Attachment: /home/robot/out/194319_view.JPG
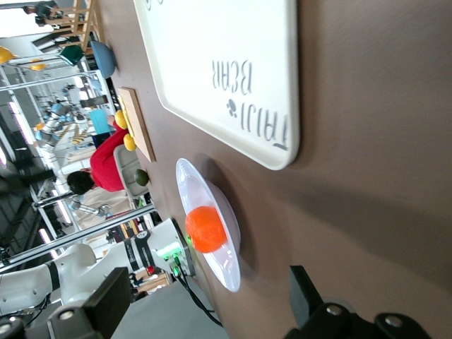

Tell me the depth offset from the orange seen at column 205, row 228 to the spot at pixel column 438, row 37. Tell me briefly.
Depth difference is -291 mm.
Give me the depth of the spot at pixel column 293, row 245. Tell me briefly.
Roughly 271 mm.
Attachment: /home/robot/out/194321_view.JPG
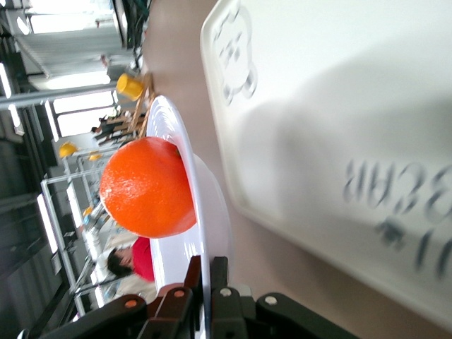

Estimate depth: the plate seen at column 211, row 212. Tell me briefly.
Its depth is about 165 mm.
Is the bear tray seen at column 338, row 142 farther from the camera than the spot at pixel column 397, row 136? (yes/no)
Yes.
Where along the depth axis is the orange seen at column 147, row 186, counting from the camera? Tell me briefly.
That's 168 mm.
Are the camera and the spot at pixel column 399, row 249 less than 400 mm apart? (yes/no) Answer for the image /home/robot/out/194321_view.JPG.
Yes.
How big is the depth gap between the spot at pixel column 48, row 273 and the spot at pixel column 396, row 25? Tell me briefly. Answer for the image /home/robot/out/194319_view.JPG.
by 692 mm
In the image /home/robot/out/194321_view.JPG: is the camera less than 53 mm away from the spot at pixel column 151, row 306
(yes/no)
No.
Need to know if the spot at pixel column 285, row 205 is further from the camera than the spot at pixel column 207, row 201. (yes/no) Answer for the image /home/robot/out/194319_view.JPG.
No.
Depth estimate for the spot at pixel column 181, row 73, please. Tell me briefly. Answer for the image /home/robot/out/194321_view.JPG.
586 mm, roughly.
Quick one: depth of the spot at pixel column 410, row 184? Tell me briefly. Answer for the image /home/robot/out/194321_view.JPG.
I'd estimate 159 mm.
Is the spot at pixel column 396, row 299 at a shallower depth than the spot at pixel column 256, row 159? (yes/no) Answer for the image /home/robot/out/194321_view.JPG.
Yes.
